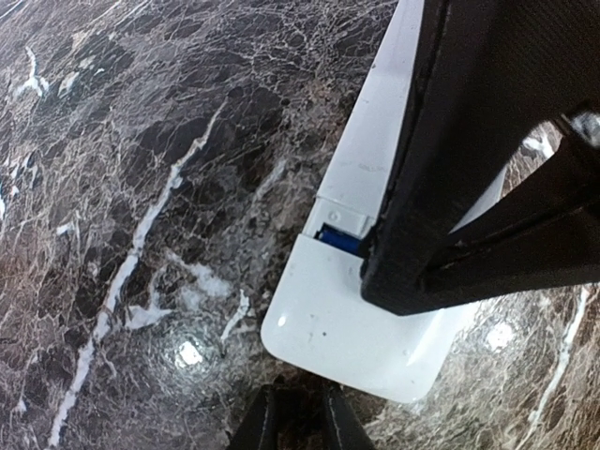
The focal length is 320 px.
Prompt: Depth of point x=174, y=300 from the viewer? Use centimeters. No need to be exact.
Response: 11 centimeters

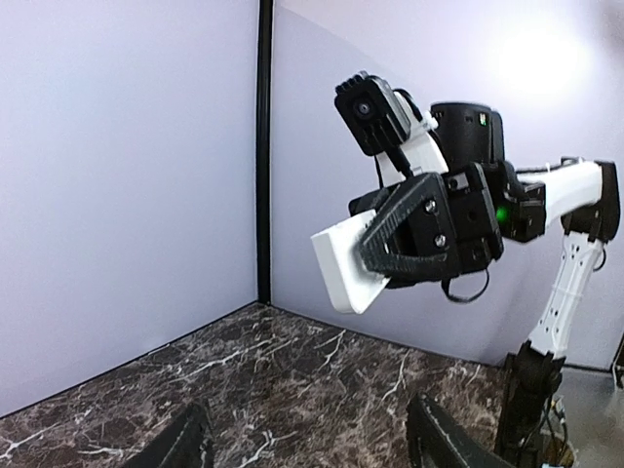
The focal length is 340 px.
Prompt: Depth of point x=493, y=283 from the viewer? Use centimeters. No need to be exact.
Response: 68 centimeters

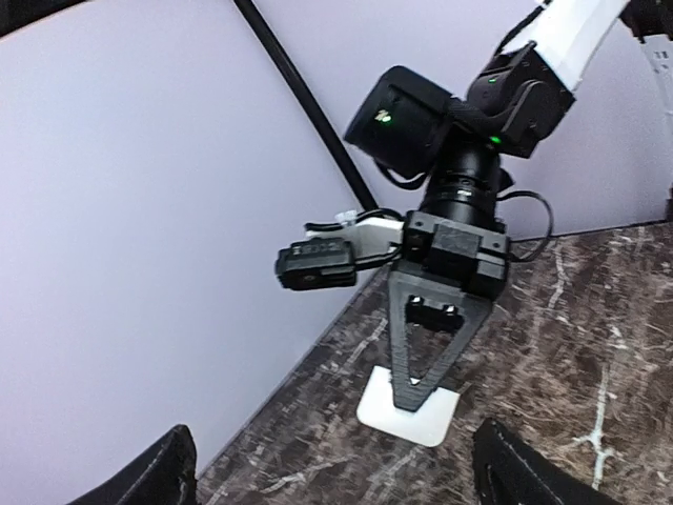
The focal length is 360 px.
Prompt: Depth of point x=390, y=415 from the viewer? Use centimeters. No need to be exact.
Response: 19 centimeters

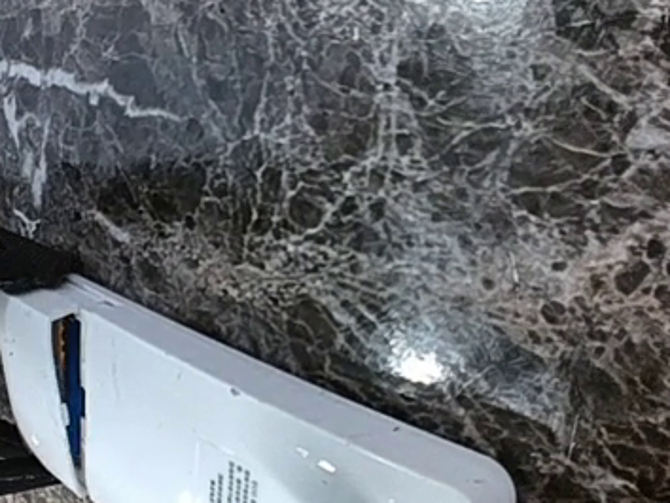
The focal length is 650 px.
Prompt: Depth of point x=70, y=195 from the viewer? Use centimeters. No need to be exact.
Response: 17 centimeters

